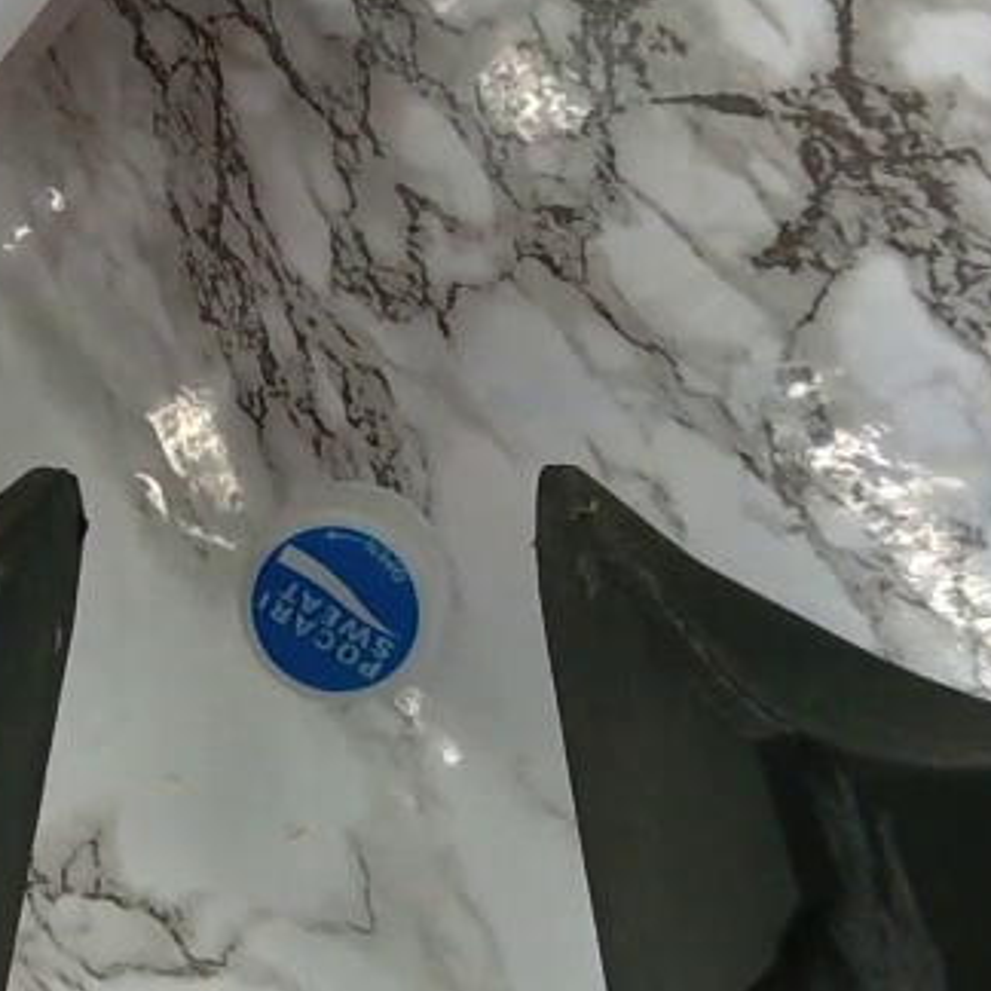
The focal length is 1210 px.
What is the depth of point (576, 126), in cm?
17.3
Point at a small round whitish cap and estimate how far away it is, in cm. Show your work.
Position in the image: (350, 576)
Edge pixels: (329, 694), (364, 486)
Span in the image = √((364 − 329)² + (694 − 486)²) = 211 px
True span ≈ 3.1 cm
Distance = focal length × true span ÷ span in the image = 1210 × 3.1 ÷ 211 = 17.8 cm
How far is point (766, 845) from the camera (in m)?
0.064
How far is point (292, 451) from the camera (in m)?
0.186
